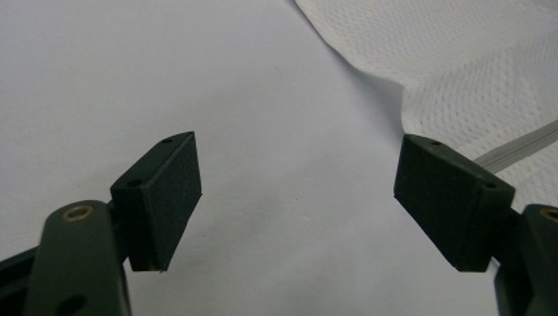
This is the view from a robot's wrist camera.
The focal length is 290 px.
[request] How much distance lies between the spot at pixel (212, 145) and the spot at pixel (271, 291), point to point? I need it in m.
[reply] About 0.081m.
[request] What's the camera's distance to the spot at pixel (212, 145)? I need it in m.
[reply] About 0.158m.
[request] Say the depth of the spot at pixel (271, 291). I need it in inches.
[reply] About 5.1in.
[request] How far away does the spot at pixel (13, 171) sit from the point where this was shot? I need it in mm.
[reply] About 136mm.
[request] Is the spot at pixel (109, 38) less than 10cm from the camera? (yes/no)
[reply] No.
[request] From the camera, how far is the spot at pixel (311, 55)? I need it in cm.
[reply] About 20.2cm.
